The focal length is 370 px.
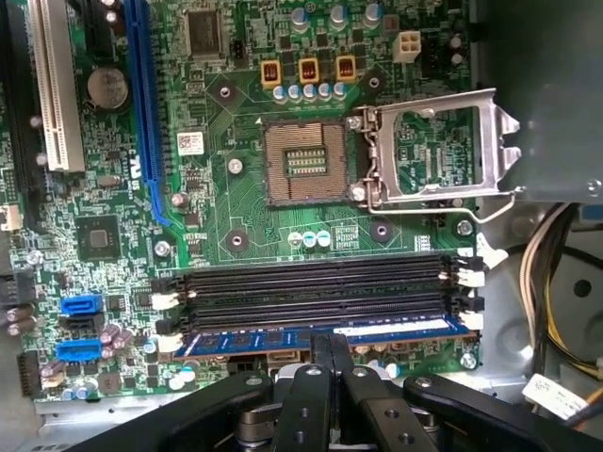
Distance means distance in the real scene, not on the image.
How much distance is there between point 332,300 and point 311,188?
5.8 centimetres

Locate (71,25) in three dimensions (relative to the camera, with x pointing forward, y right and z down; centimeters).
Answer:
(18.1, -11.3, -10.0)

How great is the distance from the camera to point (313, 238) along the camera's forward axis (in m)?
0.187

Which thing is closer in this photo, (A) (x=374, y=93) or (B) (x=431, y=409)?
(B) (x=431, y=409)

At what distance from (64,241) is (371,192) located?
6.36 inches

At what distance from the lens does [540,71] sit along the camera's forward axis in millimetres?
149

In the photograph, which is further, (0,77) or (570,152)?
(0,77)

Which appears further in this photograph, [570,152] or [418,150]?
[418,150]

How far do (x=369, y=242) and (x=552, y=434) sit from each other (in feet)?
0.399

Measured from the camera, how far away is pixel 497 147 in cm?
16.6

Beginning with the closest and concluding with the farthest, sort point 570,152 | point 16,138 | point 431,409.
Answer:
point 431,409 < point 570,152 < point 16,138

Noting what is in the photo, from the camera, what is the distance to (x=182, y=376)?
0.627 feet

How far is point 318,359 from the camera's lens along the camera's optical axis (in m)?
0.134

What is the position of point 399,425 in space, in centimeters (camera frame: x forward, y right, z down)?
(8.4, 2.2, 4.4)

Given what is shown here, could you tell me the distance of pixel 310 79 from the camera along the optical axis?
7.06 inches

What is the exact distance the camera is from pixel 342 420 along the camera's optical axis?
0.368ft

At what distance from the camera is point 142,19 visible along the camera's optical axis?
176mm

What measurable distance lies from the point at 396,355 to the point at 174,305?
117mm

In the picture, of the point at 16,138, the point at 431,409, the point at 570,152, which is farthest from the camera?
the point at 16,138

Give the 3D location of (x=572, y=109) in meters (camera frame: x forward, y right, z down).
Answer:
(0.134, 0.098, -0.044)

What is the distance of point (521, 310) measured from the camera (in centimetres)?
20.8

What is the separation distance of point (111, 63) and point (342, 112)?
0.384ft

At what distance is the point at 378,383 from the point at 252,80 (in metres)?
0.151
